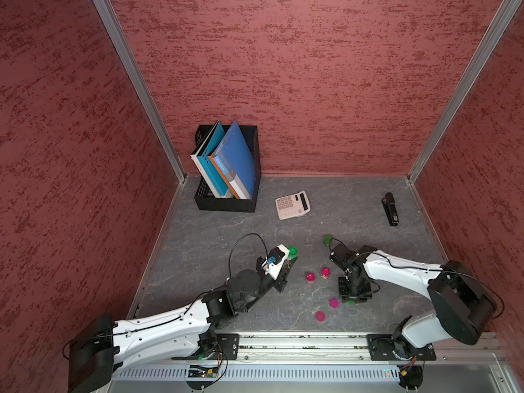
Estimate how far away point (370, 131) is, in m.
1.058
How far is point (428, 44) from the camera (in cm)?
80.1
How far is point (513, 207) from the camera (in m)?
0.716
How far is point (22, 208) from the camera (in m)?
0.513
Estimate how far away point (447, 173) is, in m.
1.012
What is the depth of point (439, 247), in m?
1.035
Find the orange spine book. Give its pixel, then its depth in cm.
(211, 157), 87.8 cm
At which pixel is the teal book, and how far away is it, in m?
(217, 133), 0.964 m
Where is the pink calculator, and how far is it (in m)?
(297, 204), 1.087 m
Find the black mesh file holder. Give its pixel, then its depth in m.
(205, 195), 1.137 m
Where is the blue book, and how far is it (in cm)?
(235, 158), 106.3 cm
